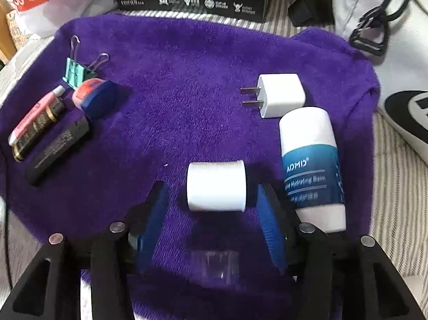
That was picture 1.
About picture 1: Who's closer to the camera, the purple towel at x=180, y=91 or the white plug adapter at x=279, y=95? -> The white plug adapter
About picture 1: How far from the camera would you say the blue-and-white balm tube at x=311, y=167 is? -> 10.4cm
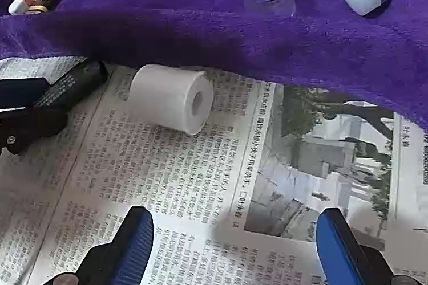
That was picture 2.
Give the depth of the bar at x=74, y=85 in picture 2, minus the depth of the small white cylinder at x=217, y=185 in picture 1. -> 7.8cm
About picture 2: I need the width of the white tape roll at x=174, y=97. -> 2.7cm
